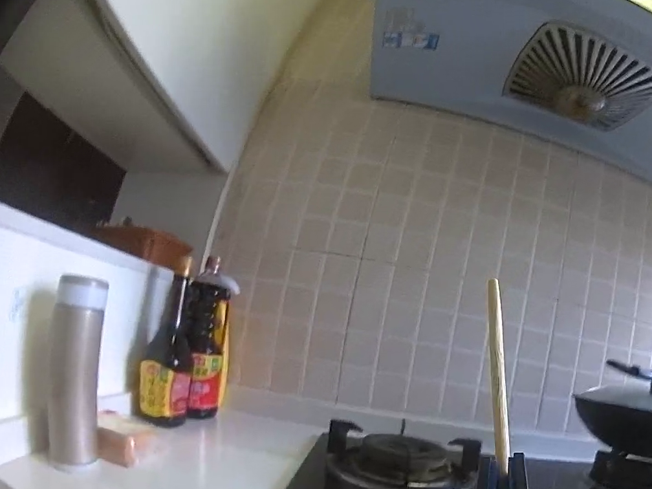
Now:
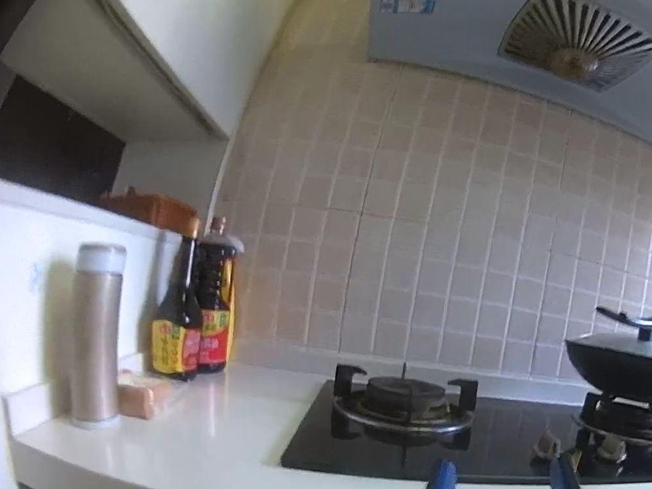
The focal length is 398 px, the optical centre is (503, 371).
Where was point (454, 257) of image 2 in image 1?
[457, 307]
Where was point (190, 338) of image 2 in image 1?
[179, 382]
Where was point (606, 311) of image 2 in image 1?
[616, 364]
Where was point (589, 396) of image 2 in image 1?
[599, 454]
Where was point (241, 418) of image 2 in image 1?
[226, 473]
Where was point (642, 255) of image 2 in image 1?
[651, 303]
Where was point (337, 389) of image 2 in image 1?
[331, 445]
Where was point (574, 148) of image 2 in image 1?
[580, 192]
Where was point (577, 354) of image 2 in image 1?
[586, 409]
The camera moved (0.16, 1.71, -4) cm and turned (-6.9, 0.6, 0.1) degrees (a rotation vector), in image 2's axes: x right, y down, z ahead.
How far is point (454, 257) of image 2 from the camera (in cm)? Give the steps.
In image 1: (457, 307)
Lens distortion: small
With the camera's turn undone = (457, 307) rotated by (6.9, -0.6, -0.1) degrees = (451, 257)
Disparity in x = 451 - 454 = -3 px, too small to triangulate
Depth ≈ 86.3 cm
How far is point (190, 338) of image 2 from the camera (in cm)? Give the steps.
In image 1: (179, 382)
Lens distortion: too large to triangulate
Depth ≈ 50.4 cm
